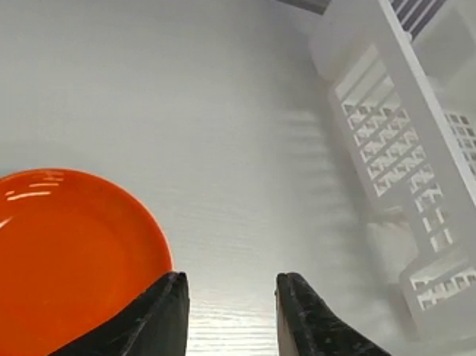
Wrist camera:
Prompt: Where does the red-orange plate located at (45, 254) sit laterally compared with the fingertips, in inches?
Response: left: 5.3 inches

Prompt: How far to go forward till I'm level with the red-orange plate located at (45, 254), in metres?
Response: 0.147 metres

